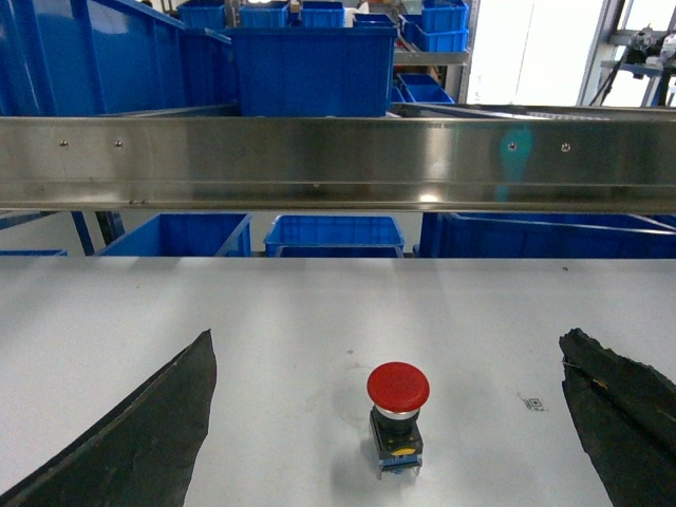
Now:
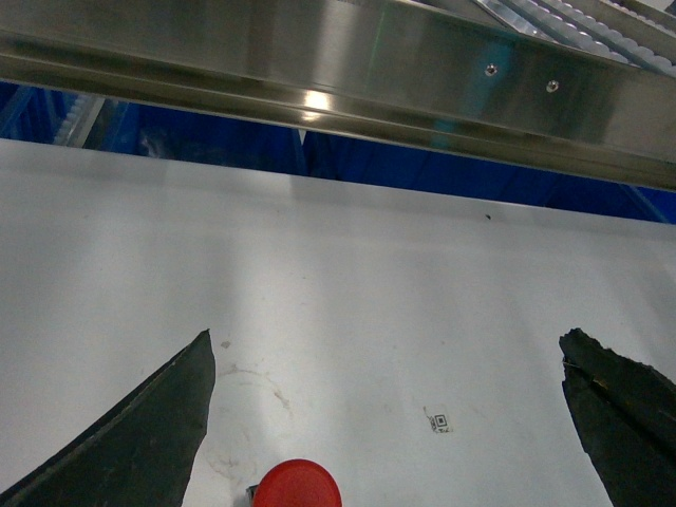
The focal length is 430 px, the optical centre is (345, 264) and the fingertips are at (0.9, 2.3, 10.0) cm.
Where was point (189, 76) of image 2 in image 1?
[317, 195]
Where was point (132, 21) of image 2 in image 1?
[274, 163]
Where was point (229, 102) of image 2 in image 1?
[347, 204]
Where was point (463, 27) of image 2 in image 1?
[486, 125]
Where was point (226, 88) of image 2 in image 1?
[344, 198]
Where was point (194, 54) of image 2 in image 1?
[319, 177]
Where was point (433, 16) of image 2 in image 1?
[467, 122]
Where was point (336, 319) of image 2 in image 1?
[434, 337]
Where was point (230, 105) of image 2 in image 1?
[346, 205]
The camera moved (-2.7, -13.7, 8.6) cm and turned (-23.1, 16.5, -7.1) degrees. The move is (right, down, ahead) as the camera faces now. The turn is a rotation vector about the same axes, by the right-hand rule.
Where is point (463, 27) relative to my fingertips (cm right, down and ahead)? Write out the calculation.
Same point in image 1: (486, 125)
Lens distortion: small
With the camera's turn undone = (486, 125) rotated by (23.1, -16.5, 7.1) degrees = (404, -75)
Parallax in y = -75 - 27 = -102 px
Pixels from centre = -75 - 264 = -339 px
Depth = (focal length * move down - pixels from centre * move ahead) / parallax = (430 * (-13.7) - (-339) * 8.6) / (-102) = (-5891 - (-2915.4)) / (-102) = -2975.6 / (-102) = 29.2 cm
Right of the camera: about 8.0 cm
Down from the camera: about -16.3 cm
From the fingertips = (right, down, depth) - fingertips = (8.0, -16.3, 29.2) - (0.9, 2.3, 10.0) = (7.1, -18.6, 19.2) cm
Between the fingers? no
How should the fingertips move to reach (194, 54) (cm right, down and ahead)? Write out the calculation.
Same point in image 1: (319, 177)
Lens distortion: small
With the camera's turn undone = (319, 177) rotated by (23.1, -16.5, 7.1) degrees = (196, -59)
Parallax in y = -59 - 54 = -113 px
Pixels from centre = -59 - 264 = -323 px
Depth = (focal length * move down - pixels from centre * move ahead) / parallax = (430 * (-13.7) - (-323) * 8.6) / (-113) = (-5891 - (-2777.8)) / (-113) = -3113.2 / (-113) = 27.6 cm
Right of the camera: about -9.7 cm
Down from the camera: about -13.6 cm
From the fingertips = (right, down, depth) - fingertips = (-9.7, -13.6, 27.6) - (0.9, 2.3, 10.0) = (-10.6, -15.9, 17.6) cm
Between the fingers? no
